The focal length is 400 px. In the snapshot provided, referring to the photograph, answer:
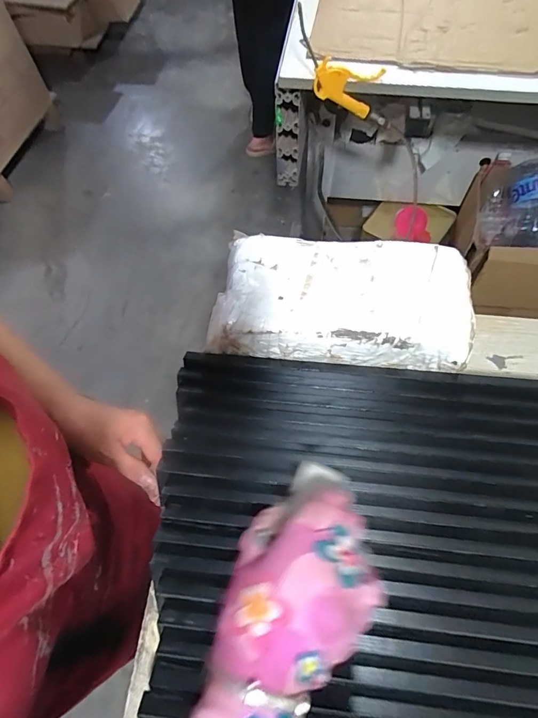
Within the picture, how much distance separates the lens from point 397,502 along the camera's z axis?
34.2cm

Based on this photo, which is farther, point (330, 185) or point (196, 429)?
point (330, 185)

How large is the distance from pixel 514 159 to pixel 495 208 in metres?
0.132

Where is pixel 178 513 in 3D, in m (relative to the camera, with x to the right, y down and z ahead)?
(-0.078, 0.133, 0.344)

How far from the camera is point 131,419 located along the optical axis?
1.256 feet

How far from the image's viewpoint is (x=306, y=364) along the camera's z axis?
1.319ft

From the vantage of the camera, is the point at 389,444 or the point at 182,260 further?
the point at 182,260

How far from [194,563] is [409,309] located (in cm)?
28.5

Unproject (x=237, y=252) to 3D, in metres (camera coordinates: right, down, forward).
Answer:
(-0.032, -0.108, 0.407)

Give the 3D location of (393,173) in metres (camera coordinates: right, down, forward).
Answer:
(0.396, -0.592, 1.270)

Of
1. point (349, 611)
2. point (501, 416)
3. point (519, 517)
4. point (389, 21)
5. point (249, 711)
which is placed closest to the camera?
point (249, 711)

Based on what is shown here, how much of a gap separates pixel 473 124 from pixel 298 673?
143.1cm

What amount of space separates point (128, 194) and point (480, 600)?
86.60 inches

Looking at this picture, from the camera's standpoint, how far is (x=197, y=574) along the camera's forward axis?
1.057ft

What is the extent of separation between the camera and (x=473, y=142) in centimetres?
117.7

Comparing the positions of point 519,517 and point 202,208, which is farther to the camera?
point 202,208

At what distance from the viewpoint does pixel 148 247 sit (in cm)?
179.9

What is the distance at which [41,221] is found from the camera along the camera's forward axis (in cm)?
194.8

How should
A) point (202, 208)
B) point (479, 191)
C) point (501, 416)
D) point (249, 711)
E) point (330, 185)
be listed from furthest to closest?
point (202, 208) → point (330, 185) → point (479, 191) → point (501, 416) → point (249, 711)

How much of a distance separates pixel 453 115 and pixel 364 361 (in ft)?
3.416

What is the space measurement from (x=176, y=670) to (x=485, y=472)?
298 mm

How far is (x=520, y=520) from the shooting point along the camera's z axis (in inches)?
13.19

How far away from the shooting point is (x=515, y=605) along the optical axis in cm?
30.8
